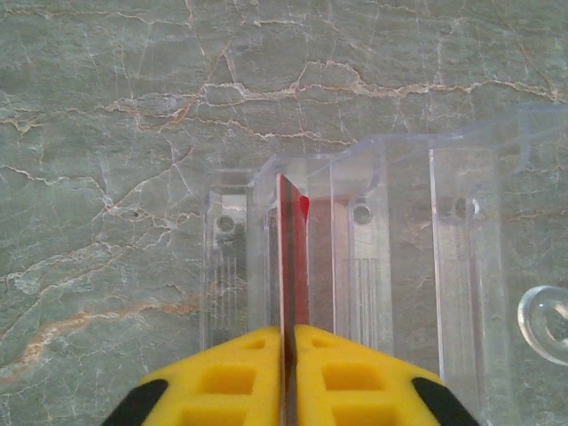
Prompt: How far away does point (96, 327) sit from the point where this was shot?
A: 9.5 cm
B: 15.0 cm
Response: B

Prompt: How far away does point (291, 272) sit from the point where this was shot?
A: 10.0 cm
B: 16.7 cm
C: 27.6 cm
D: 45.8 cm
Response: A

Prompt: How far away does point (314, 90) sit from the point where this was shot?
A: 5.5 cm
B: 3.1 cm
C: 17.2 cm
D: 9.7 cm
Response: C

